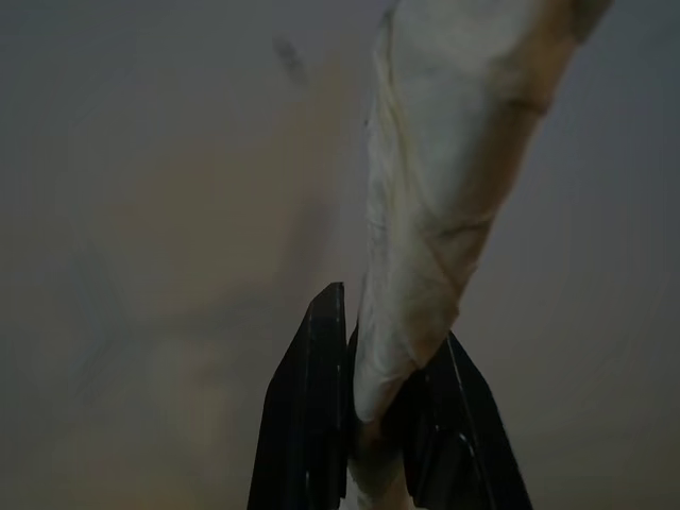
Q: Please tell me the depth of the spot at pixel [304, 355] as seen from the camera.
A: Roughly 7.5 cm
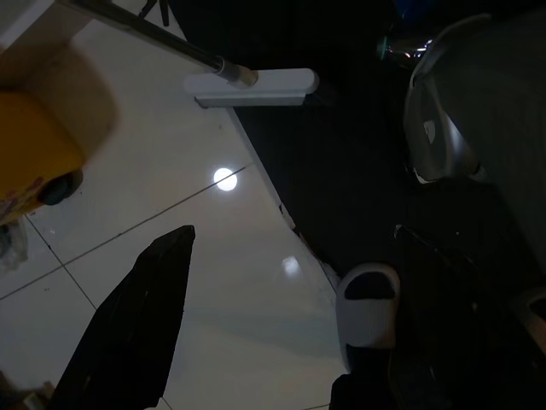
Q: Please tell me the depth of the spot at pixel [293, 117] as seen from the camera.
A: Roughly 57.3 cm
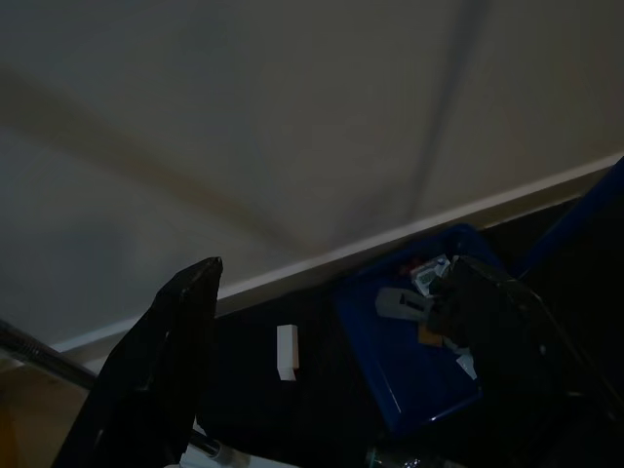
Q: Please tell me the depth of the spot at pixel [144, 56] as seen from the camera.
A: Roughly 28.7 cm
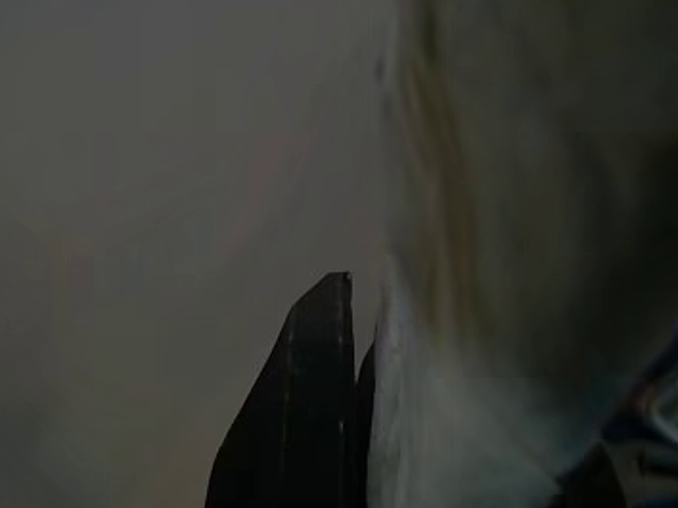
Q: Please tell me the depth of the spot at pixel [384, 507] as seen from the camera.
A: Roughly 7.2 cm
